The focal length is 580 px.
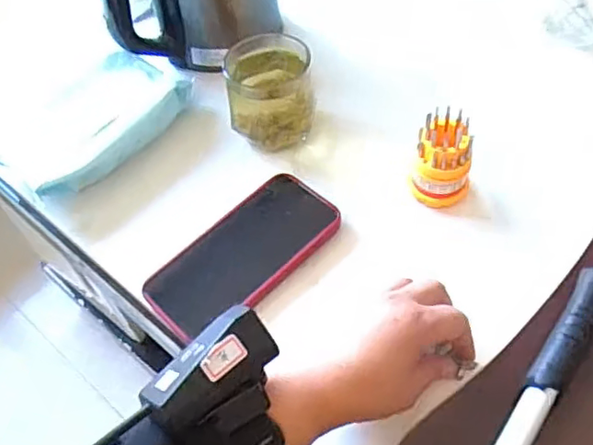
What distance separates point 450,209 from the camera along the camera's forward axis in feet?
1.628

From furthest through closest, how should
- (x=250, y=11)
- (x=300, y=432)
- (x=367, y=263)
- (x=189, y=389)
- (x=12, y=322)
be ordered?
(x=12, y=322), (x=250, y=11), (x=367, y=263), (x=300, y=432), (x=189, y=389)

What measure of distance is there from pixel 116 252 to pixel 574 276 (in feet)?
1.223

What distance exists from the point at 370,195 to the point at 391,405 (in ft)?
0.694

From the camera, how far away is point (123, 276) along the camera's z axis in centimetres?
48.5

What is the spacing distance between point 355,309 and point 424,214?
0.115 meters

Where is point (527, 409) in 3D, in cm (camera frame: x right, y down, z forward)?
(14.4, 11.7, 35.9)

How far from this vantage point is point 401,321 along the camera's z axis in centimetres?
35.5

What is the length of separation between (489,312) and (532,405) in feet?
0.289

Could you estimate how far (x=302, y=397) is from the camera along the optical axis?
31.5cm

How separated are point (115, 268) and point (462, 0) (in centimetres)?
50.4

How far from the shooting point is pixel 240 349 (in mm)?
296

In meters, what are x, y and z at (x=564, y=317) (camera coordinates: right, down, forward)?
(0.184, 0.065, 0.394)

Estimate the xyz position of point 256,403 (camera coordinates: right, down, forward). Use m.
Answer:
(-0.021, 0.094, 0.299)

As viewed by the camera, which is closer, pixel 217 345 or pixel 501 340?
pixel 217 345

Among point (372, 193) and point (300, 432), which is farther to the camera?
point (372, 193)

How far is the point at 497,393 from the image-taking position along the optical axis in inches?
15.13

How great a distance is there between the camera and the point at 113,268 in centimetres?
49.3

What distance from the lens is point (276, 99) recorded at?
20.86 inches

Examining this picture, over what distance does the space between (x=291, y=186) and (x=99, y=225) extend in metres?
0.182

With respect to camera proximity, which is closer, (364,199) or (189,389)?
(189,389)

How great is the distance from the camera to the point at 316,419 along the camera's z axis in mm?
318

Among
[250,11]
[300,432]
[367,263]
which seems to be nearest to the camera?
[300,432]
